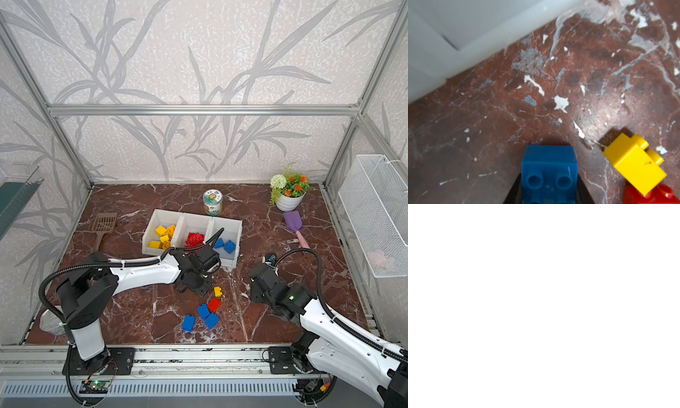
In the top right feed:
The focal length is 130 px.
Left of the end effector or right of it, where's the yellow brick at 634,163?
It's right for the yellow brick at 634,163.
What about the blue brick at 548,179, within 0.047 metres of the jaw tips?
Yep
